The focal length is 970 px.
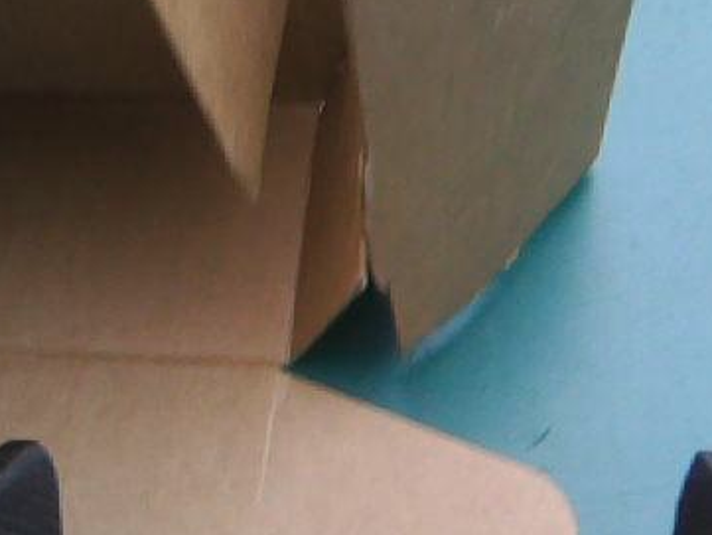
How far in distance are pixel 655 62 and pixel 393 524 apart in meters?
0.188

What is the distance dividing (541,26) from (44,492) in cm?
16.9

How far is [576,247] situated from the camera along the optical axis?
32.8cm

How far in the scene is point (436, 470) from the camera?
0.304 meters

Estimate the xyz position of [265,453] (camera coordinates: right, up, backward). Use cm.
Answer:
(-2.9, -5.9, -31.1)

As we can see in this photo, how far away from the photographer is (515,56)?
0.236m

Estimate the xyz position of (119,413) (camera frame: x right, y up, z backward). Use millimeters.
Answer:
(-78, -48, -321)

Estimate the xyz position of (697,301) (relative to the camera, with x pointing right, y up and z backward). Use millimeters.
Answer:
(110, -11, -316)

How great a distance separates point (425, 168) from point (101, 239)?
6.17 inches

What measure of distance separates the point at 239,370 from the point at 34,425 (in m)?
0.070

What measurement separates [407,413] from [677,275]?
10.0 centimetres

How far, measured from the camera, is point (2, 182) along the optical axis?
36.2 centimetres

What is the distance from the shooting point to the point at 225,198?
0.350 metres

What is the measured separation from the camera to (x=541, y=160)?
294mm

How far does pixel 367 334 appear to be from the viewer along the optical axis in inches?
12.80

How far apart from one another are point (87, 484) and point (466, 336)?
13.1cm

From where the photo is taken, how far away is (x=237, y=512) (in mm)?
305

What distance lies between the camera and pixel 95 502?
311 millimetres
